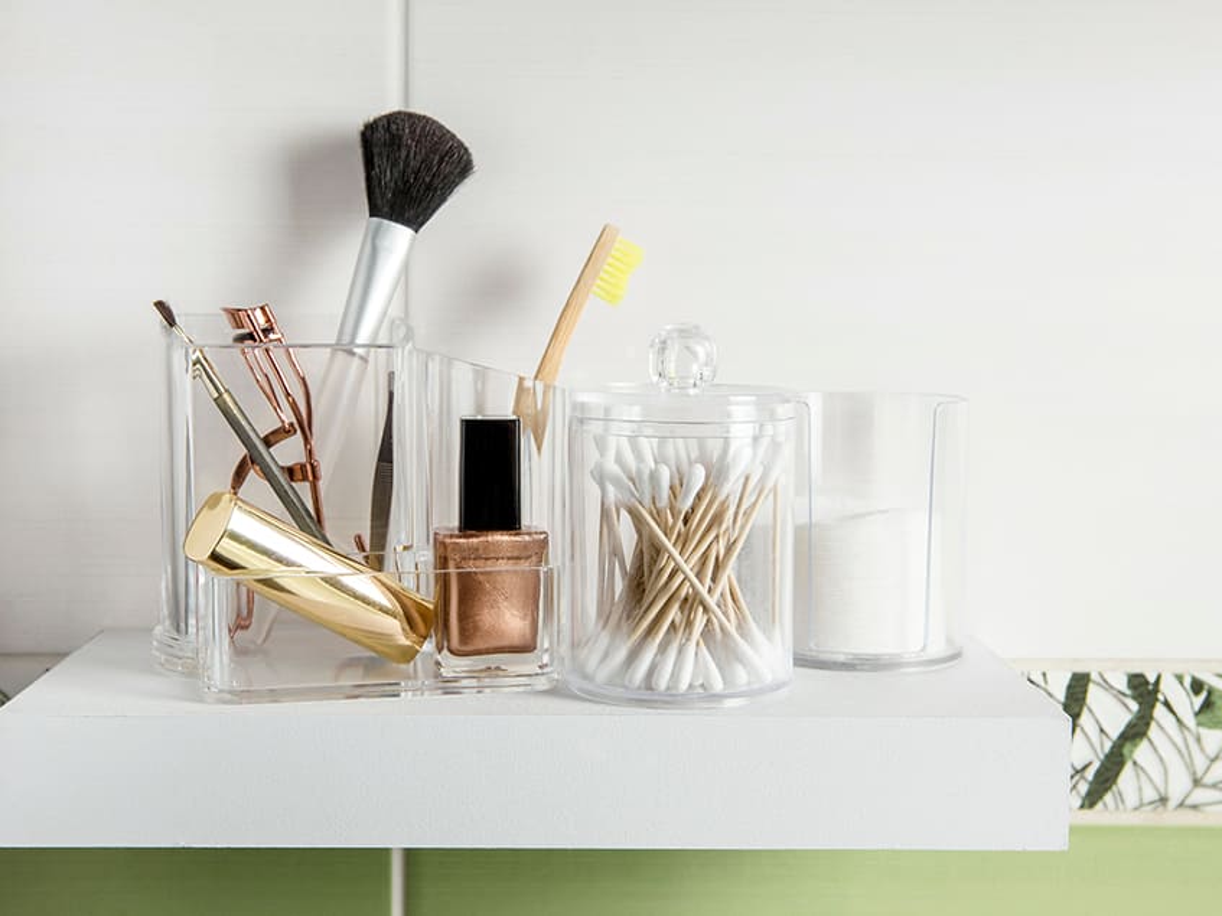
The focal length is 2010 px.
Query: Please work out how wide the gold metallic tube at <308, 577> is. Answer in a sentence.
Result: It measures about 2.0 centimetres.
Query: depth from camera for the glass jar lid at <684, 388>
Tell me briefly.
Result: Looks like 58.7 centimetres.
Query: I need the width of the clear cylindrical container at <681, 535>. Answer in a sentence.
Result: My estimate is 6.1 centimetres.
Query: How much jaw opening does the nail polish bottle at <488, 558> require? Answer in a sentence.
Result: My estimate is 3.2 centimetres.
Query: wondering how long the glass jar lid at <684, 388> is
Answer in a sentence.
Result: I make the glass jar lid at <684, 388> about 6.4 centimetres.
Query: Next: overall length of the nail polish bottle at <488, 558>. Tell me briefly.
Result: 7.3 centimetres, roughly.
Query: Let me know the length of the gold metallic tube at <308, 577>. Tell me briefly.
Result: around 7.3 centimetres
